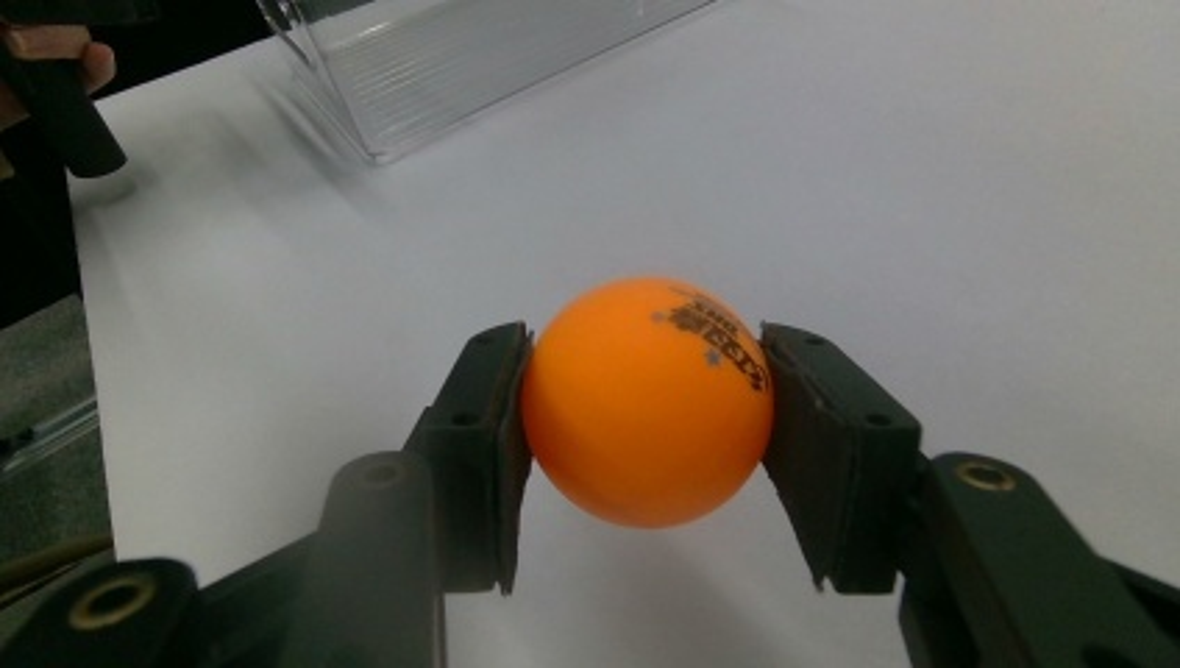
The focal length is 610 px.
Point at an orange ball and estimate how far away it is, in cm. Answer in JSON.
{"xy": [644, 391], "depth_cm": 7.3}
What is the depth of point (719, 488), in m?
0.080
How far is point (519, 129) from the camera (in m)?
0.293
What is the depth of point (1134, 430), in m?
0.147
